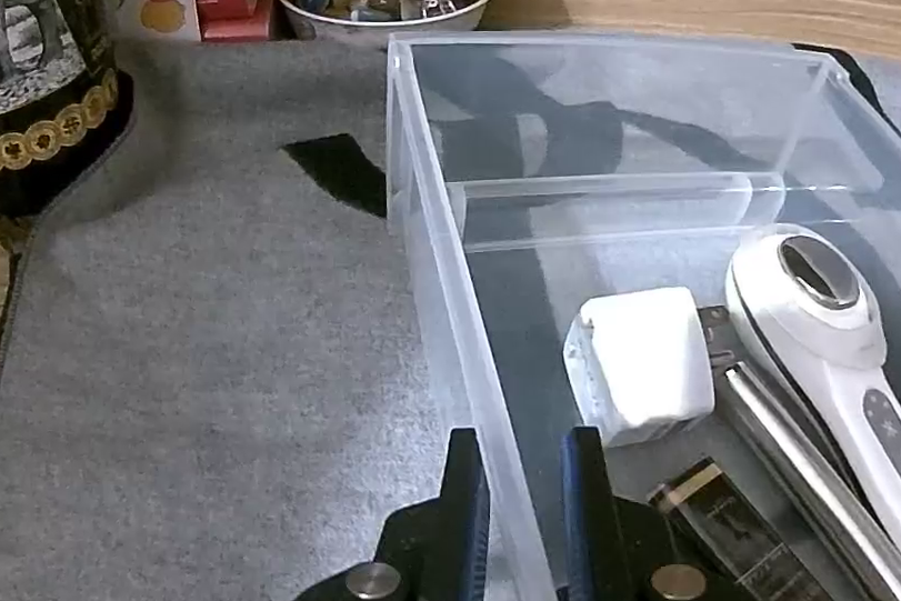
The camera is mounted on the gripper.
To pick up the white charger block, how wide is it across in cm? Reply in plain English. That'd be about 3.7 cm.
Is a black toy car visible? no
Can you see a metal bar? yes
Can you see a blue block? no
